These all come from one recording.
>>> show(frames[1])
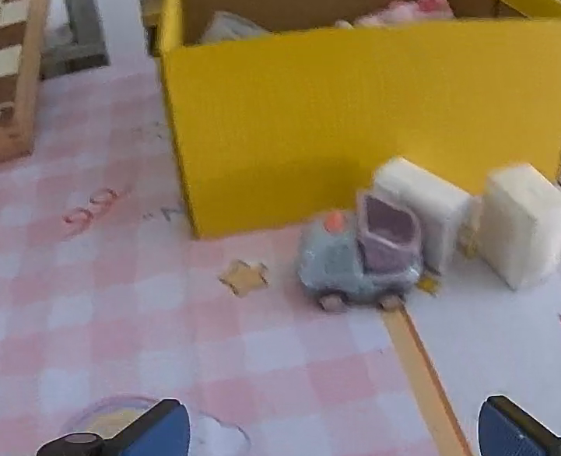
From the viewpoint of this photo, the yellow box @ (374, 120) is 303 millimetres away.
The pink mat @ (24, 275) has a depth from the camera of 328 millimetres.
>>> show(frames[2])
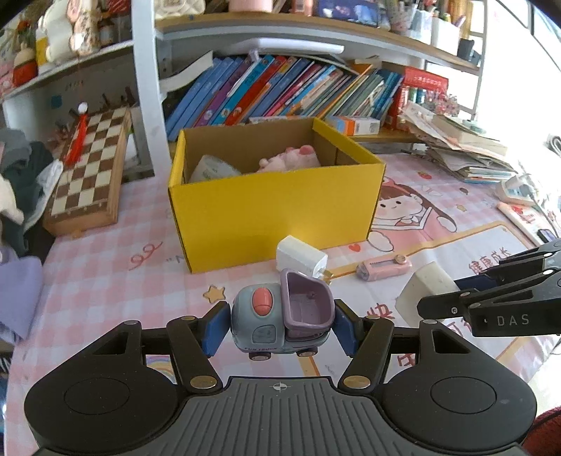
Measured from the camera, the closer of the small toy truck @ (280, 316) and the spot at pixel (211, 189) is the small toy truck @ (280, 316).
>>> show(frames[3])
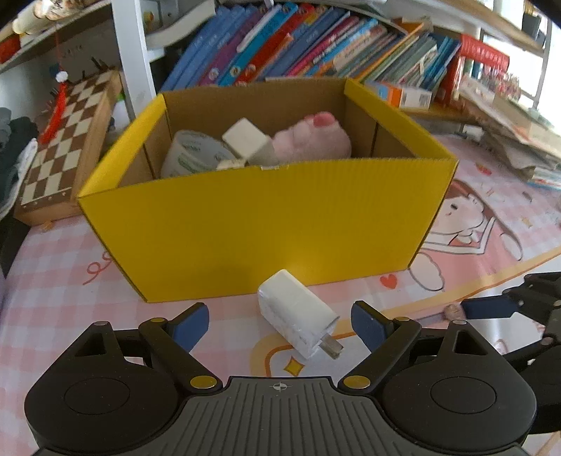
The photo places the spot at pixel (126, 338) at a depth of 81 millimetres.
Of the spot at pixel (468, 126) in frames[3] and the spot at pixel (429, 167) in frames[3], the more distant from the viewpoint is the spot at pixel (468, 126) in frames[3].
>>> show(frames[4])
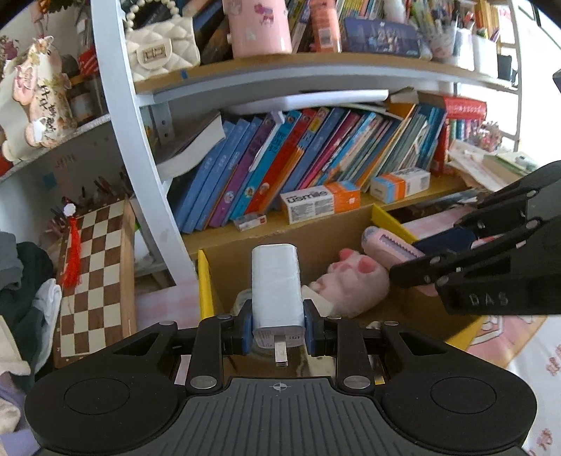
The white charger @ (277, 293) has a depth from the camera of 128 millimetres.
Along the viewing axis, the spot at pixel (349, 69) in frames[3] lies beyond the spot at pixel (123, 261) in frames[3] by 264 millimetres.
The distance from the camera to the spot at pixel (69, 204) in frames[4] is 318 millimetres.
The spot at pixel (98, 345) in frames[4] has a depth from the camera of 264 millimetres.
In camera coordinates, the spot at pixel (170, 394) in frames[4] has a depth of 52 millimetres.
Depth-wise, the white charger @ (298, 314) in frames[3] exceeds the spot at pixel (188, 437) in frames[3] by 113 millimetres.
